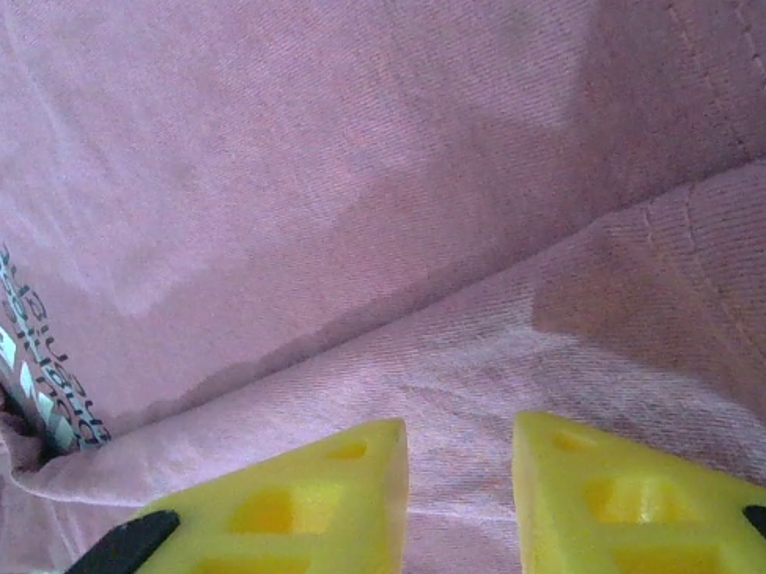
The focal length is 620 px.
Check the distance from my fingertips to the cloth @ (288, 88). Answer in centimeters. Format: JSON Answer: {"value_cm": 7.1}
